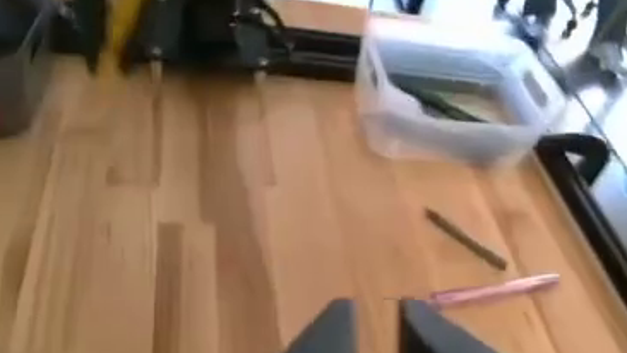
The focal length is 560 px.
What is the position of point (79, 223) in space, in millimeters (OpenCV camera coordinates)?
(-178, 37, 426)

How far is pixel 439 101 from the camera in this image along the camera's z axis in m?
0.640

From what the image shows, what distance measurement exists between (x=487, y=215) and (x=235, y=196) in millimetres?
244

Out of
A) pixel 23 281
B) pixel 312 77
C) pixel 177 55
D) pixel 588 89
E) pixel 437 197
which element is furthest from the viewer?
pixel 588 89

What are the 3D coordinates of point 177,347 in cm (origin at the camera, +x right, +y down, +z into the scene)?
(-9.2, 11.6, 37.0)

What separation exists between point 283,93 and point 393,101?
13.7 cm

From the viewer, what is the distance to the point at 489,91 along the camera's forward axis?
0.681m

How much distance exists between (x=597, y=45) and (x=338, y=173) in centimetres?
290.9

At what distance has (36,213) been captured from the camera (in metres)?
0.424

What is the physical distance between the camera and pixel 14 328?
0.355 metres

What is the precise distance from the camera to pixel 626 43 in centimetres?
310.1

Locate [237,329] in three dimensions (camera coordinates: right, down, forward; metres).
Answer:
(-0.054, 0.109, 0.388)

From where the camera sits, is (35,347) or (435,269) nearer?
(35,347)

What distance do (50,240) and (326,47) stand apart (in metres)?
0.387

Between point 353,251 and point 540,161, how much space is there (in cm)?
28.2

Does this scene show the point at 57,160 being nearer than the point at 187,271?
No

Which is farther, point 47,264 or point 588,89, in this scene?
point 588,89

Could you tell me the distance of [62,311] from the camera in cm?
37.1

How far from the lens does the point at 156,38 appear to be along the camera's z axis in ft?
1.904

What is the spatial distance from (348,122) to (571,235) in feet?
0.831

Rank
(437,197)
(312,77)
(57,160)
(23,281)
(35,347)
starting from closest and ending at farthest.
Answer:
(35,347), (23,281), (57,160), (437,197), (312,77)

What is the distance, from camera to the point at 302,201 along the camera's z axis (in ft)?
1.623

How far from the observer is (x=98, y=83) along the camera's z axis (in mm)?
552
